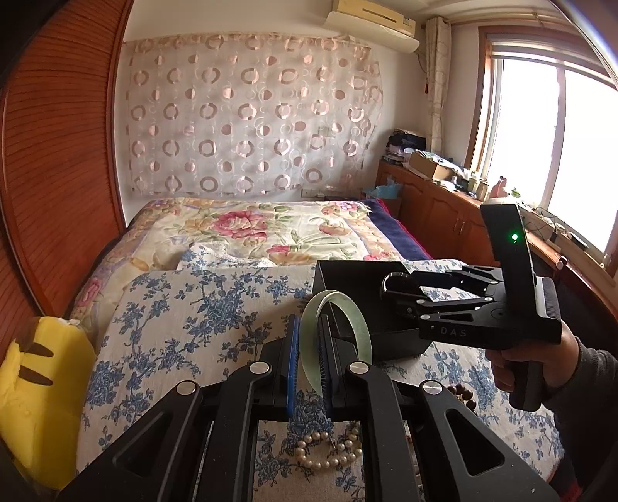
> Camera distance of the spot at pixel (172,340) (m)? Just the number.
0.239
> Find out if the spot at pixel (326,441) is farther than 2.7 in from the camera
Yes
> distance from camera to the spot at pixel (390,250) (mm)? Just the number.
1082
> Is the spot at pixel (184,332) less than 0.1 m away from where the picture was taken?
No
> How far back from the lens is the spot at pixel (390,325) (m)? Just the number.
0.295
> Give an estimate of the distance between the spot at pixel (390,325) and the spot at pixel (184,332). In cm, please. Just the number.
26.4
